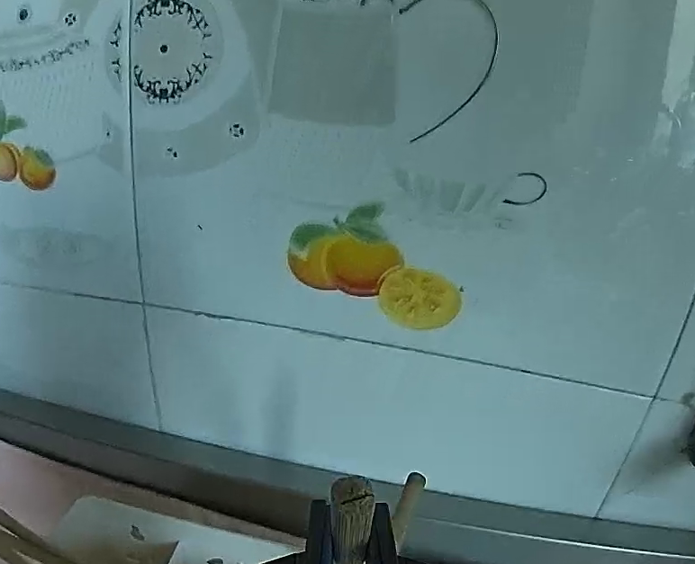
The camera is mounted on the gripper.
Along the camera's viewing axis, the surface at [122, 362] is 375 mm out.
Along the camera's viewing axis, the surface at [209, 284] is 332 mm out.
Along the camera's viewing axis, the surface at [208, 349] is 353 mm out.
